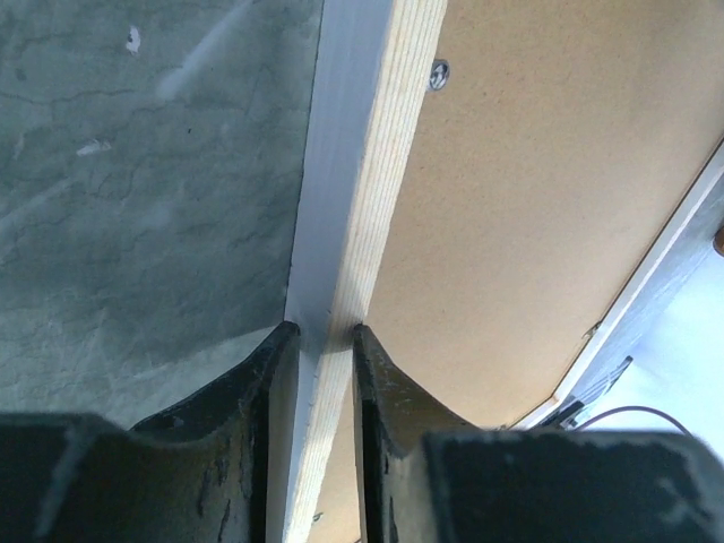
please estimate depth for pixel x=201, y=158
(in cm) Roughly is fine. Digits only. 10
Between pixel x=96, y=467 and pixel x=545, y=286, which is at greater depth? pixel x=545, y=286
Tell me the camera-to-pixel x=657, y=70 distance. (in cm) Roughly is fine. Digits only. 21
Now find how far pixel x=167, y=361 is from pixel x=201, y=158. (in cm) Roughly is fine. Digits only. 6
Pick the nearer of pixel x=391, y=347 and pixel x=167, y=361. pixel x=167, y=361
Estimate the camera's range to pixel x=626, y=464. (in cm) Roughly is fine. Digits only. 3
